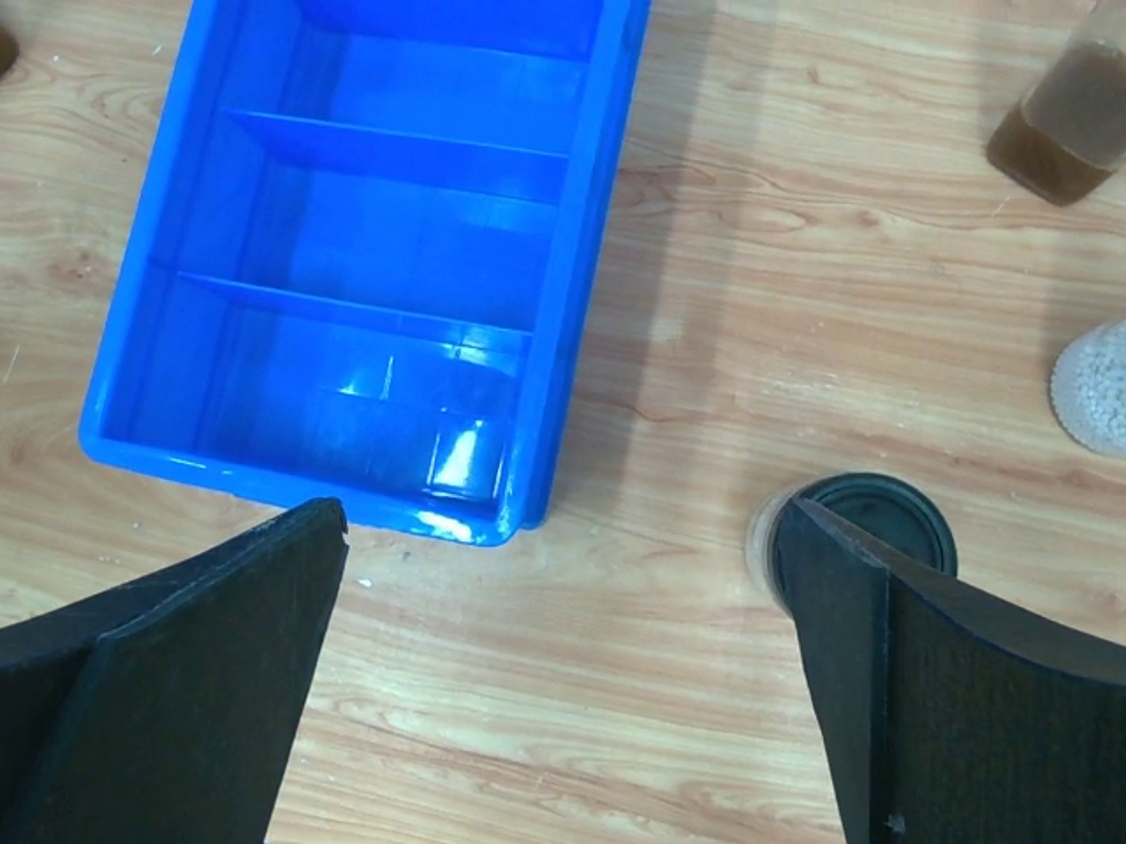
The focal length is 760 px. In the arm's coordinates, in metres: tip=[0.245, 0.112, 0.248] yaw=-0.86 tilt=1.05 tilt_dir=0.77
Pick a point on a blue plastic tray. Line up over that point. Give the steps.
Blue plastic tray: at (340, 343)
Where the gripper would land: (626, 538)
Offset right in the picture ≈ -0.149 m
Offset up in the picture ≈ 0.102 m
Picture right, in the arm's axes = (cos(yaw), sin(yaw)) = (cos(-0.86), sin(-0.86)) = (0.652, -0.758)
Picture up, in the arm's axes = (-sin(yaw), cos(yaw)) = (0.758, 0.652)
Move = offset right × picture right + offset up × picture up = -0.149 × (0.652, -0.758) + 0.102 × (0.758, 0.652) = (-0.020, 0.179) m
New position = tip + move = (0.245, 0.112) + (-0.020, 0.179) = (0.225, 0.291) m
Length of the move = √((-0.020)² + 0.179²) = 0.180 m
Already lined up (within 0.02 m)? 0.180 ≥ 0.02, so no
